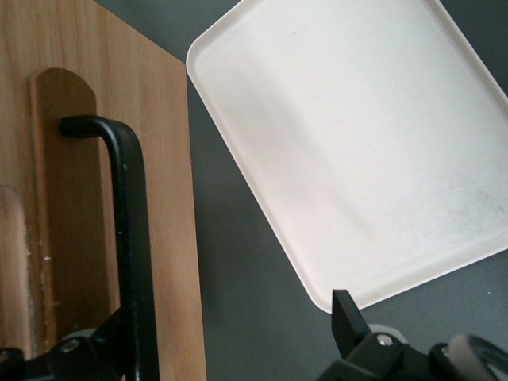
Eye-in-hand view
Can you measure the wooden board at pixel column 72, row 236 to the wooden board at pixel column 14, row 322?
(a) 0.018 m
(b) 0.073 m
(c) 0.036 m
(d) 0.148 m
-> (c) 0.036 m
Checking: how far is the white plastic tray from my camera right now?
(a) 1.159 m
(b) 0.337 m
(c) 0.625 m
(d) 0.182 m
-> (b) 0.337 m
